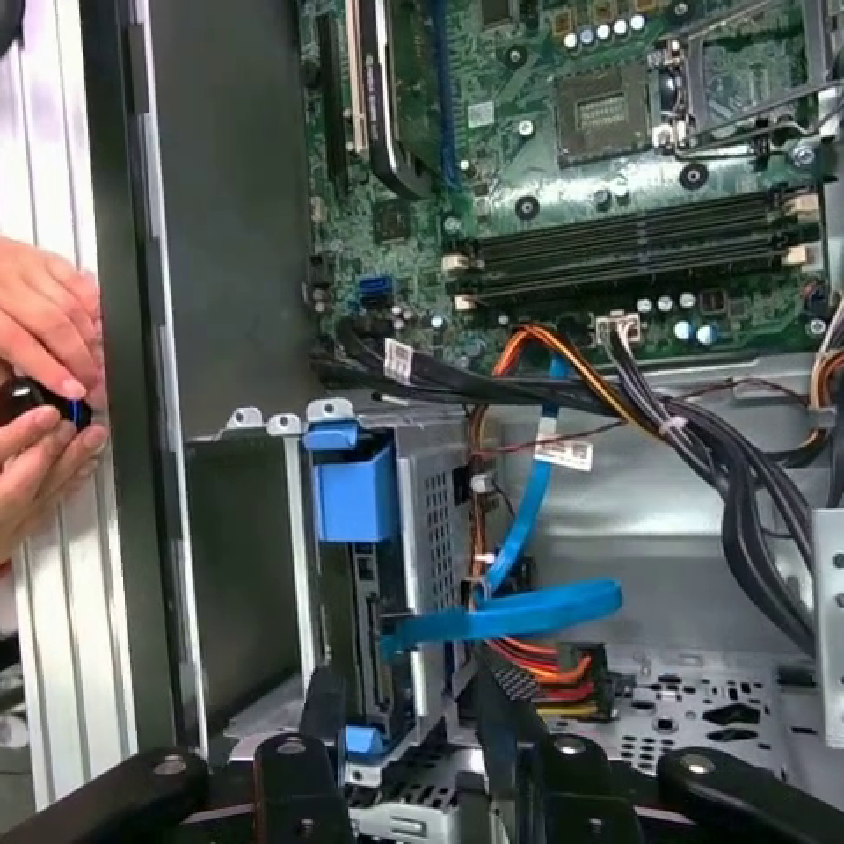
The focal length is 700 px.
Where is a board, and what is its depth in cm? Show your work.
Location: (523, 88)
Opposite edges: (312, 184), (818, 184)
Span in the image = 818 - 312 = 506 px
True span ≈ 24.4 cm
Depth = focal length × true span / span in the image = 700 × 24.4 / 506 = 33.8 cm
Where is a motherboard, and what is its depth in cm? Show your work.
Location: (581, 167)
Opposite edges: (312, 184), (820, 184)
Span in the image = 820 - 312 = 508 px
True span ≈ 24.5 cm
Depth = focal length × true span / span in the image = 700 × 24.5 / 508 = 33.8 cm
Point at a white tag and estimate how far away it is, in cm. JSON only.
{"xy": [398, 352], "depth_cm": 29.5}
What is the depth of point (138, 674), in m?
0.250
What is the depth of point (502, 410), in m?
0.333
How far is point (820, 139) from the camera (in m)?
0.291
